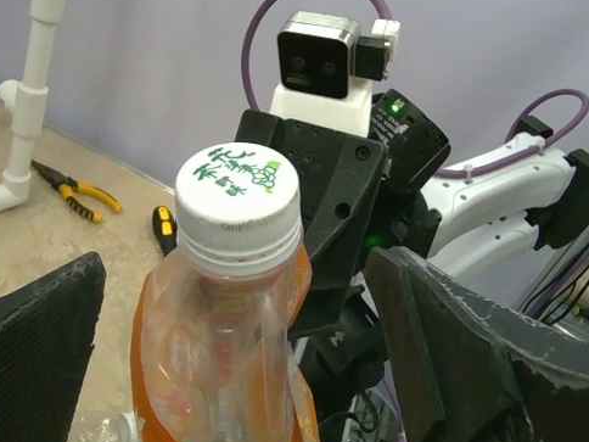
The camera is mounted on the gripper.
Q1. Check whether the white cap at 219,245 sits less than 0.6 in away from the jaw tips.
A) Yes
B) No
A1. B

